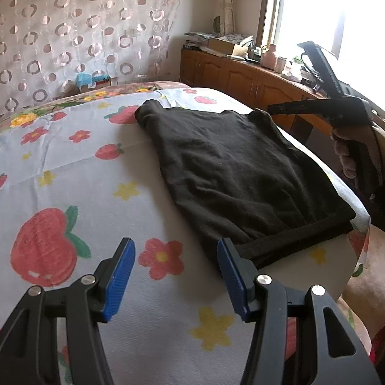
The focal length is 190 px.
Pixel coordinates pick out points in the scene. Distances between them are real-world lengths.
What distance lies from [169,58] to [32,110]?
5.000ft

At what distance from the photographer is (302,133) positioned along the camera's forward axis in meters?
1.304

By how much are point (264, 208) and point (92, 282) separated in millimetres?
148

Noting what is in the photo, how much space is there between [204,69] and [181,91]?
62.16 inches

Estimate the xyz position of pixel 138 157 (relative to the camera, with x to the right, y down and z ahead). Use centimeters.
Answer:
(-6.2, -4.1, 21.4)

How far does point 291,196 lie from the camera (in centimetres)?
18.7

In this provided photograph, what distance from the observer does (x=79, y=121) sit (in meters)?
0.266

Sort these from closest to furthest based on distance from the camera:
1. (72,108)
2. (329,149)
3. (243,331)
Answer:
(243,331)
(72,108)
(329,149)

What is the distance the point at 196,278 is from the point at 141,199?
0.086 meters

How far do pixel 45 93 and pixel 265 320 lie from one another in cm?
214.3

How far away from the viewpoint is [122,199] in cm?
17.0

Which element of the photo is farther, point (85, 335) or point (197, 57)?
point (197, 57)

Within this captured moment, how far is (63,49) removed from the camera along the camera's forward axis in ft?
3.589

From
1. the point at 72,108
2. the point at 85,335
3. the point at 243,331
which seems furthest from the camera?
the point at 72,108

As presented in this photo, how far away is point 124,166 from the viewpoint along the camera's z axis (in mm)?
201

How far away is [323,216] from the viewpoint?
0.572 feet

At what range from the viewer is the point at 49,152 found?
204mm

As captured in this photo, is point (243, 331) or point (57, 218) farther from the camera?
point (57, 218)

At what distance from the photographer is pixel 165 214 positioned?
165 millimetres

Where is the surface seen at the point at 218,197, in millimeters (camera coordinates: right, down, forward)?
(22, 4, 169)

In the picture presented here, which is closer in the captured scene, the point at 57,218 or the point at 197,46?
the point at 57,218

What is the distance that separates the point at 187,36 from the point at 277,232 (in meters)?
2.295

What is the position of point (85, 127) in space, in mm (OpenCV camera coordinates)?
(-165, -103, 255)
